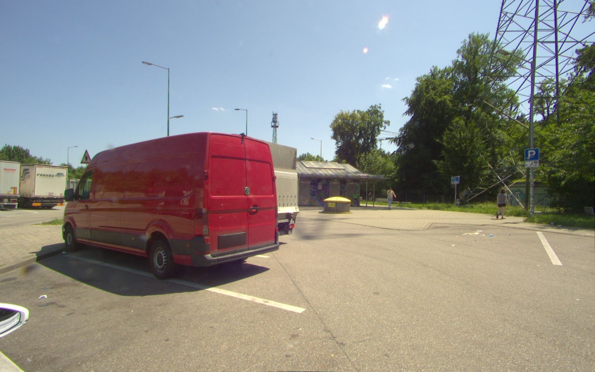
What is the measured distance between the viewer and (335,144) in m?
68.3

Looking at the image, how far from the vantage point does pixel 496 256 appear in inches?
286

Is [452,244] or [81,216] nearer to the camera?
[81,216]

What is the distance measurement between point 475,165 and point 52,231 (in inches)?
1316

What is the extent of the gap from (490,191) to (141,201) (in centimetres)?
5356

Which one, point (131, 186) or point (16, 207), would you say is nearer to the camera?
point (131, 186)

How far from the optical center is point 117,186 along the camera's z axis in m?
6.55

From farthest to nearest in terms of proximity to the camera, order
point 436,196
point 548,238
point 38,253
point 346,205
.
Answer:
1. point 436,196
2. point 346,205
3. point 548,238
4. point 38,253

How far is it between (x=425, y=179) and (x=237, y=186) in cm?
4958

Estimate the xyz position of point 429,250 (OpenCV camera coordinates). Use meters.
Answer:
(3.52, 1.50, 8.09)

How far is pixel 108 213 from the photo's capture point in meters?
6.68

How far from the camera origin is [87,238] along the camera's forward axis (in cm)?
747

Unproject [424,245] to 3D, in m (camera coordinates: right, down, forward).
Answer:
(3.69, 1.51, 8.88)

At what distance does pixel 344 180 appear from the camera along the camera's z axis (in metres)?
30.2

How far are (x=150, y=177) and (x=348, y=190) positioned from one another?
25782 millimetres

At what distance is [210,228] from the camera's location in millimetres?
4898

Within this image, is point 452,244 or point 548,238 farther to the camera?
point 548,238

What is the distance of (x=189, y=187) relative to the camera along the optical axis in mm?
5070

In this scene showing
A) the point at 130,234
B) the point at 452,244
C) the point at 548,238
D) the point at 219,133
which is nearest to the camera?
the point at 219,133

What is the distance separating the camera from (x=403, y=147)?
54874 mm

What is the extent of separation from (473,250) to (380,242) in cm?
259

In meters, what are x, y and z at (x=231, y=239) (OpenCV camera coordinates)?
(-1.14, 0.78, 5.24)

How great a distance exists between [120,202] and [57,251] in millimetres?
3056
